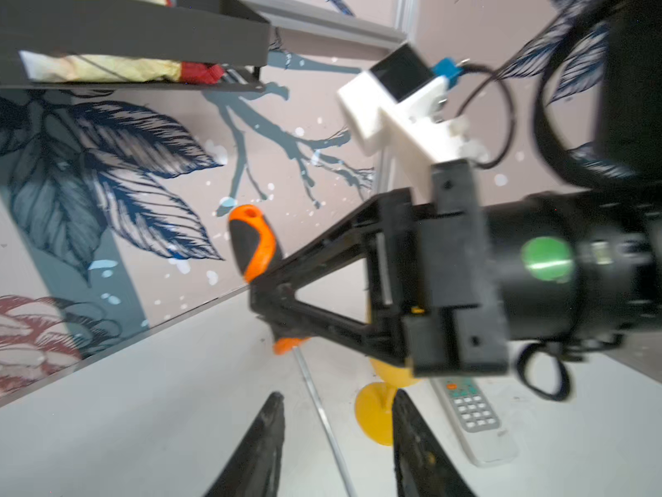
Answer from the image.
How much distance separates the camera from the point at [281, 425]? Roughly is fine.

9 cm

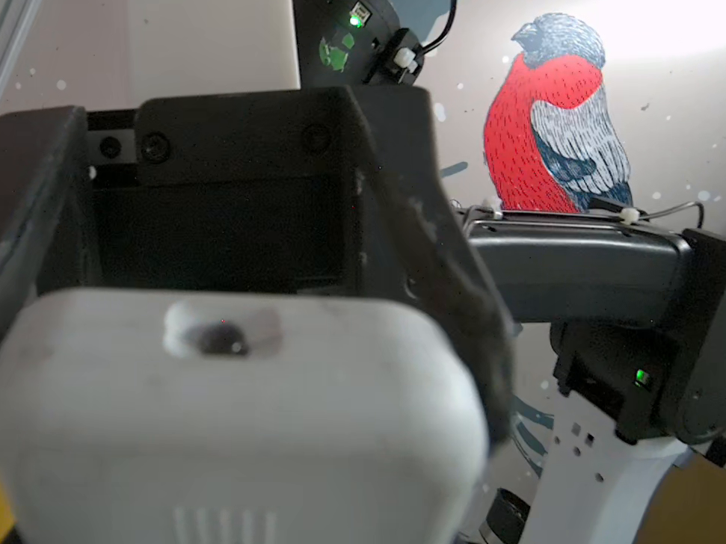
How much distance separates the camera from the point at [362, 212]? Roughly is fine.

11 cm

